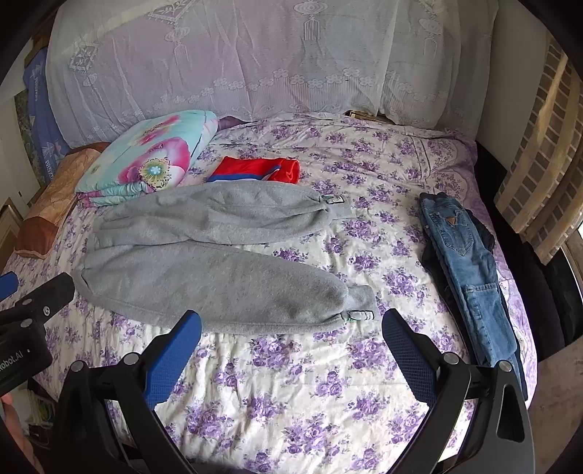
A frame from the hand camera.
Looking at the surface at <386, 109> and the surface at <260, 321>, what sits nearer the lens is the surface at <260, 321>.
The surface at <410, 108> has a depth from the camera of 586 mm.
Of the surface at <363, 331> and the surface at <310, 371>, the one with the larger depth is the surface at <363, 331>.
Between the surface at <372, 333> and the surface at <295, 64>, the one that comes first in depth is the surface at <372, 333>.
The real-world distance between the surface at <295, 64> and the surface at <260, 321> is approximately 729 mm.
